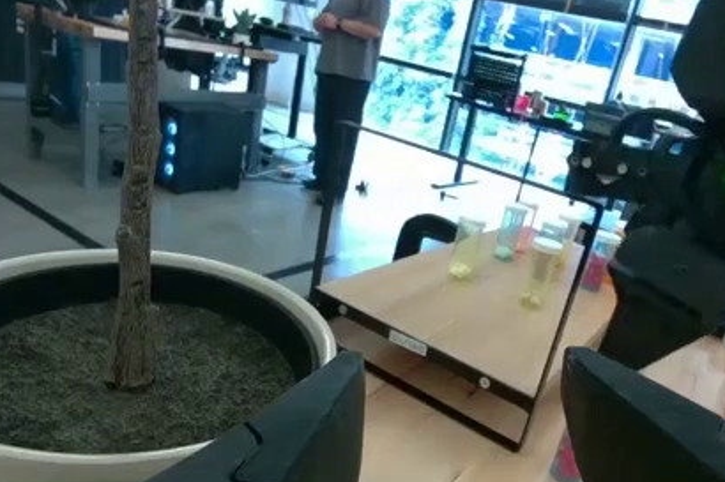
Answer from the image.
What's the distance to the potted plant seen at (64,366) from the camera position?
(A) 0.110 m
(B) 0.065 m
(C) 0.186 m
(C)
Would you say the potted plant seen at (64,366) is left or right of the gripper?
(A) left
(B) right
(A)
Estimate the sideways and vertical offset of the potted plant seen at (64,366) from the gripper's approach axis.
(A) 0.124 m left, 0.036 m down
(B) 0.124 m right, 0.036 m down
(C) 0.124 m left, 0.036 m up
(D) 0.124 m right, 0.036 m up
(A)
